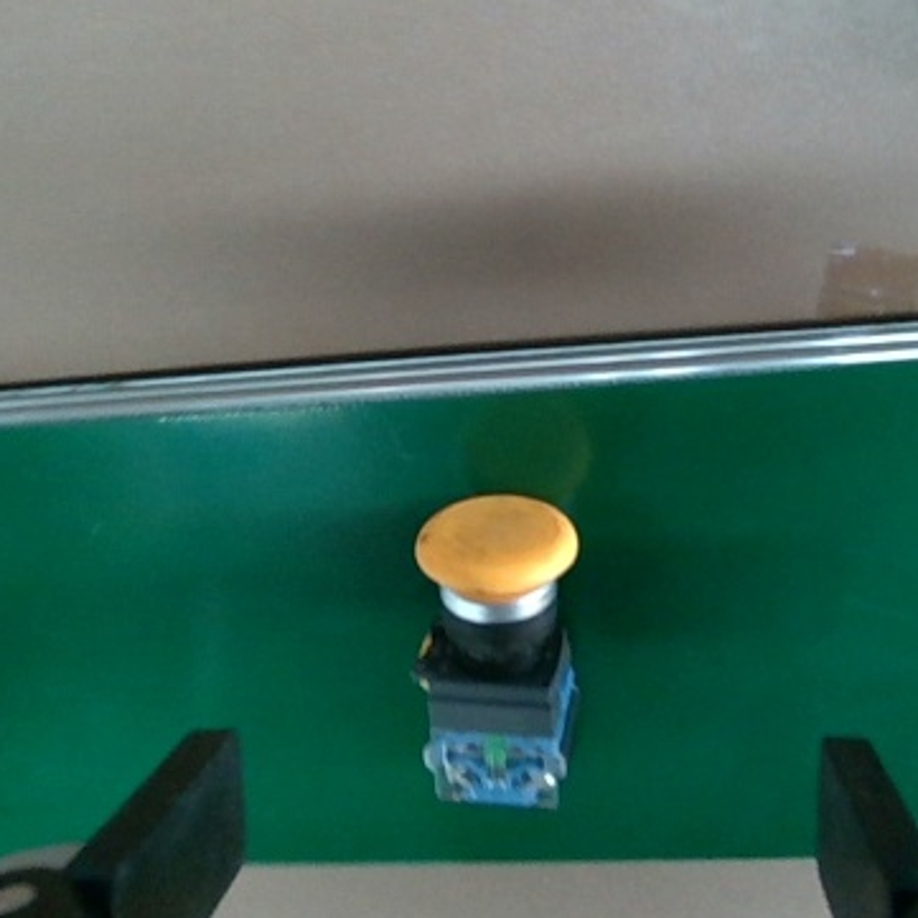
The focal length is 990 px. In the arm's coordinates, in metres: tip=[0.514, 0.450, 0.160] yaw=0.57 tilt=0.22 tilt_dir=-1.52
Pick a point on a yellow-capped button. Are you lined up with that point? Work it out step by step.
Yellow-capped button: pixel (492, 548)
Where the gripper would land: (598, 527)
Offset right in the picture ≈ -0.024 m
Offset up in the picture ≈ 0.001 m
Picture right, in the arm's axes = (cos(yaw), sin(yaw)) = (cos(0.57), sin(0.57)) = (0.842, 0.540)
Picture up, in the arm's axes = (-sin(yaw), cos(yaw)) = (-0.540, 0.842)
Move = offset right × picture right + offset up × picture up = -0.024 × (0.842, 0.540) + 0.001 × (-0.540, 0.842) = (-0.021, -0.012) m
Target = tip + move = (0.514, 0.450) + (-0.021, -0.012) = (0.493, 0.438) m
Length of the move = √((-0.021)² + (-0.012)²) = 0.024 m
Lined up (within 0.02 m)? 0.024 ≥ 0.02, so no
